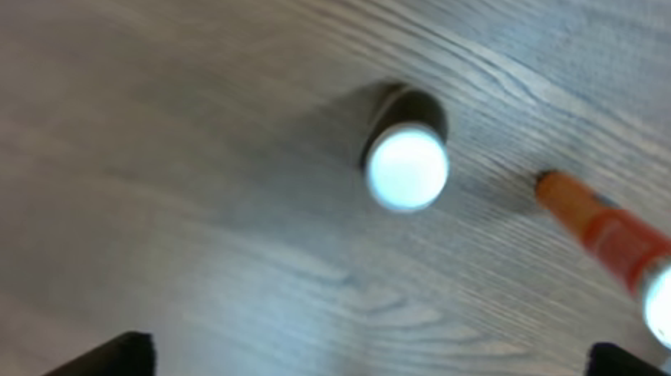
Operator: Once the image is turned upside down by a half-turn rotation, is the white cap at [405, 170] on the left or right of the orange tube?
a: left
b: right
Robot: b: right
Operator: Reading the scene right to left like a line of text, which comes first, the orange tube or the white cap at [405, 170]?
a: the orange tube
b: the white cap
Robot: a: the orange tube
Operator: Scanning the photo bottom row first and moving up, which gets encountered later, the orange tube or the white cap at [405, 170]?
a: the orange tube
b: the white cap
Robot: b: the white cap
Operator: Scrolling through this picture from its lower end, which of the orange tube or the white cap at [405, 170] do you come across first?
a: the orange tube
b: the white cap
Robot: a: the orange tube
